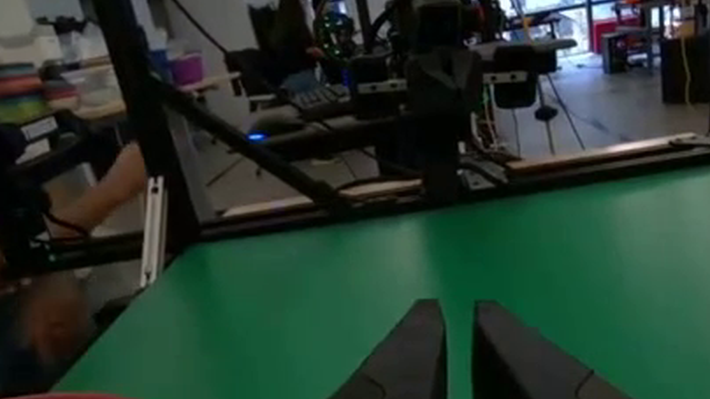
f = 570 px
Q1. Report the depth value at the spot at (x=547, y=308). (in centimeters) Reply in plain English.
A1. Along the camera's viewing axis, the spot at (x=547, y=308) is 44.9cm out.

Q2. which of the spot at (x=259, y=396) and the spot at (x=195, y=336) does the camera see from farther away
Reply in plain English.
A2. Between the spot at (x=259, y=396) and the spot at (x=195, y=336), the one lying at greater depth is the spot at (x=195, y=336).

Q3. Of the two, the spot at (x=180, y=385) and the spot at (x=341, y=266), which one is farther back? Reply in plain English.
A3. Given the spot at (x=180, y=385) and the spot at (x=341, y=266), the farther one from the lens is the spot at (x=341, y=266).

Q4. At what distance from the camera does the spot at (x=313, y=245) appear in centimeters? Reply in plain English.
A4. The spot at (x=313, y=245) is at a depth of 70.3cm.

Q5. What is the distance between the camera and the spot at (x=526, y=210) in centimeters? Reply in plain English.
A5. The image puts the spot at (x=526, y=210) at a depth of 67.1cm.

